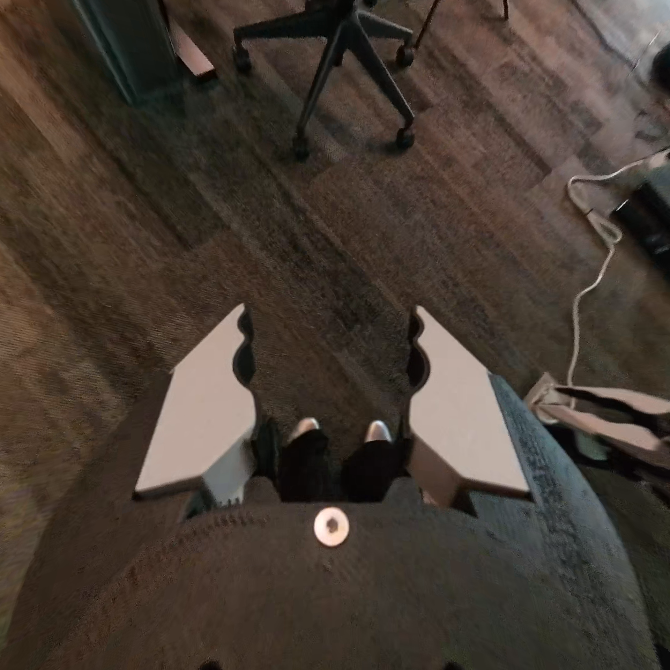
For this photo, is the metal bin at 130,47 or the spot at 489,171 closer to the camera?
The metal bin at 130,47
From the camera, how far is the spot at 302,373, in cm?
About 80.9 centimetres
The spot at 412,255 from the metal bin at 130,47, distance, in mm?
About 1005 millimetres
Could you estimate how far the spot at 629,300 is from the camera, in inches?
About 43.0 inches
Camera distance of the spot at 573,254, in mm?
About 1089 millimetres
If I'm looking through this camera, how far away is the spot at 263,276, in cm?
About 85.1 centimetres
